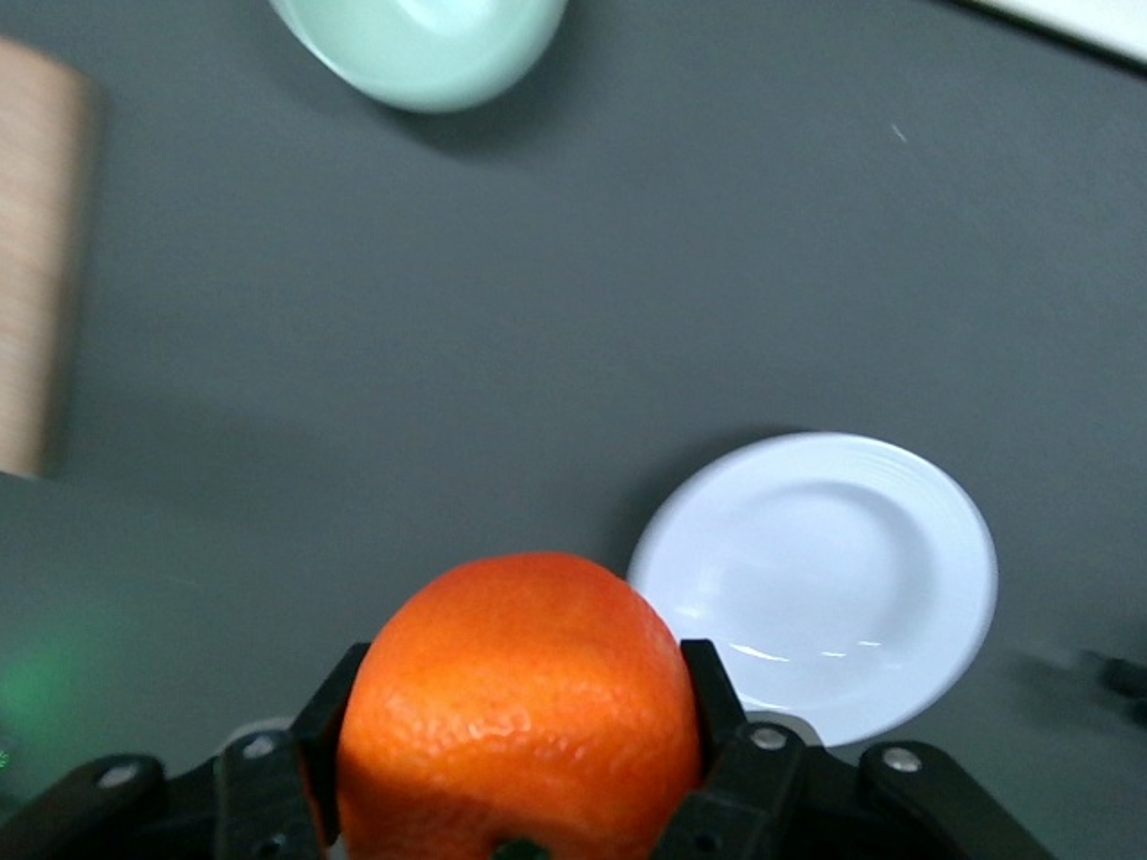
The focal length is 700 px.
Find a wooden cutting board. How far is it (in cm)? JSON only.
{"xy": [45, 97], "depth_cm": 36.2}
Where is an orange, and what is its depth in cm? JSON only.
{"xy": [520, 708], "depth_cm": 11.2}
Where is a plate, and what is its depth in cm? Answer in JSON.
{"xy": [830, 559], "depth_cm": 44.4}
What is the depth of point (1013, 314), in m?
0.405
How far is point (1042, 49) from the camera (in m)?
0.364
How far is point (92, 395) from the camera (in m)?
0.421
